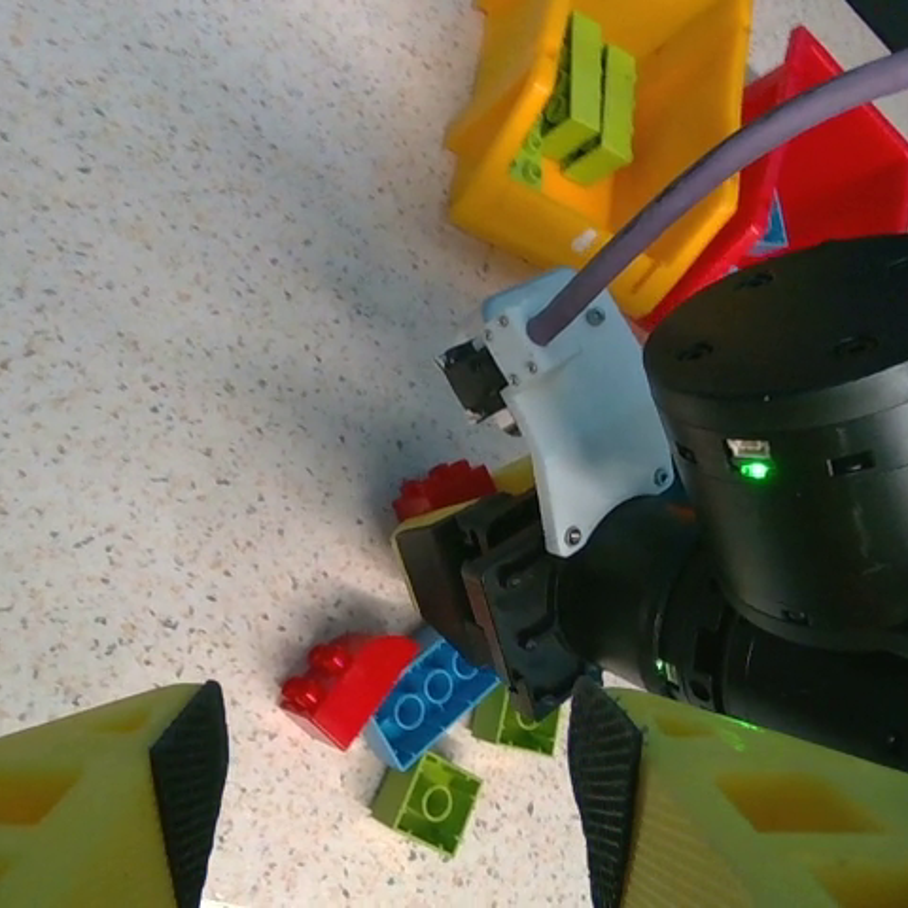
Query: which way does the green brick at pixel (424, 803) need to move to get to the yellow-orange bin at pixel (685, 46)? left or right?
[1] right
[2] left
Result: 1
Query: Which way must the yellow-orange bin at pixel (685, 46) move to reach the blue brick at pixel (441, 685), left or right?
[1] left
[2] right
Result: 1
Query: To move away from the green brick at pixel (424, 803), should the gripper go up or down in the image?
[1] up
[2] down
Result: 1
